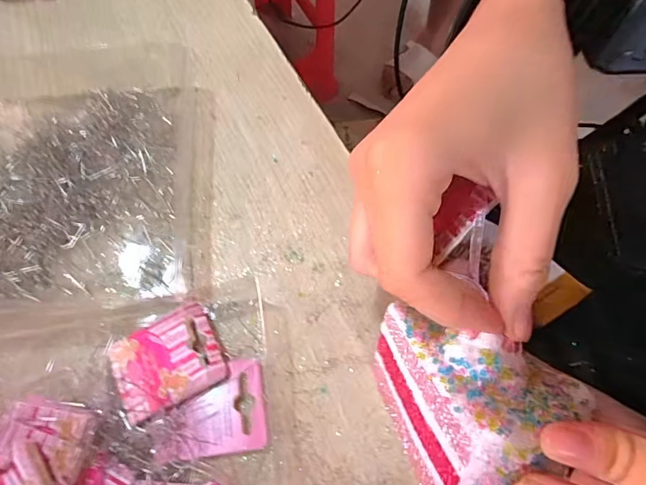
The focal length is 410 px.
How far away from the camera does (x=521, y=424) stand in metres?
0.140

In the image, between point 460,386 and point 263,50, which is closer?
point 460,386

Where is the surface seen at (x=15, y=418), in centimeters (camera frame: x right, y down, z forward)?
(-15.8, 9.1, 19.4)

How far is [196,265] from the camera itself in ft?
0.797

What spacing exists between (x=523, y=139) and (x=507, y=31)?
4.6 centimetres

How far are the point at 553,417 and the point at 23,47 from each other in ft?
1.305

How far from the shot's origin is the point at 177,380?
8.08 inches

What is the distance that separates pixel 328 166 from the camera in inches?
10.73

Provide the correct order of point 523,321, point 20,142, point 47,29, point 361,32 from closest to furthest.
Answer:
1. point 523,321
2. point 20,142
3. point 47,29
4. point 361,32

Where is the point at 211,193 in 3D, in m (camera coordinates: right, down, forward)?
(-0.074, -0.032, 0.261)

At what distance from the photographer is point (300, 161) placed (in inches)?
10.76

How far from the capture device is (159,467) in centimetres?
19.9

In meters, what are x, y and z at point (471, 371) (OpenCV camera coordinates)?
(0.054, 0.048, 0.159)

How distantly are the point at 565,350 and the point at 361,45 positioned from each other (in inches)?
41.25

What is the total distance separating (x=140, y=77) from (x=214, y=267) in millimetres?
161

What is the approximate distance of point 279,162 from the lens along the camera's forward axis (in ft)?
0.891

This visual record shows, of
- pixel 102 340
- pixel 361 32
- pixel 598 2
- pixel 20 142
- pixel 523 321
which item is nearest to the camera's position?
pixel 523 321

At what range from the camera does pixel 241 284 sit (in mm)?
241

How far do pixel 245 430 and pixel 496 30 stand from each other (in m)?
0.209

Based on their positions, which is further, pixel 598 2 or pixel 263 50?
pixel 263 50

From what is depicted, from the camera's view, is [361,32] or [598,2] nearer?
[598,2]

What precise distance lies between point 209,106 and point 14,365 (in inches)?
8.08

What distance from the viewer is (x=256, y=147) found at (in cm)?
27.5
